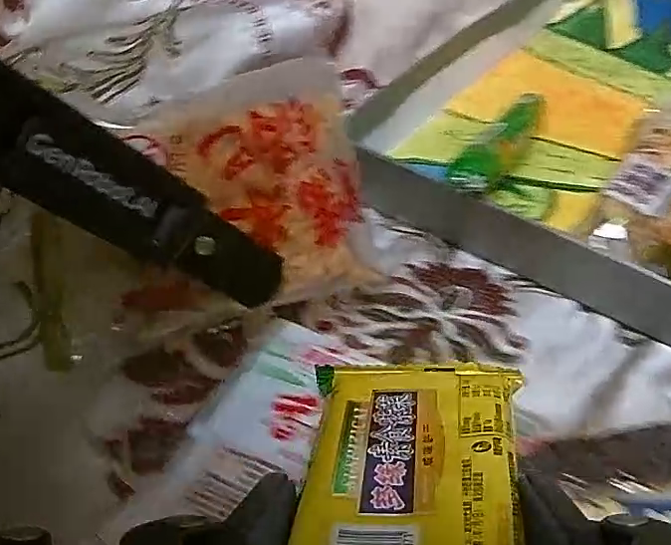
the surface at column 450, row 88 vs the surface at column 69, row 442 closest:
The surface at column 69, row 442
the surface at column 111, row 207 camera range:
14 cm
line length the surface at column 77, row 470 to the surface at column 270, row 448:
6 cm
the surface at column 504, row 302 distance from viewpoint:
28 cm
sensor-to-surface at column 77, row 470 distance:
20 cm
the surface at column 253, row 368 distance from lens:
24 cm
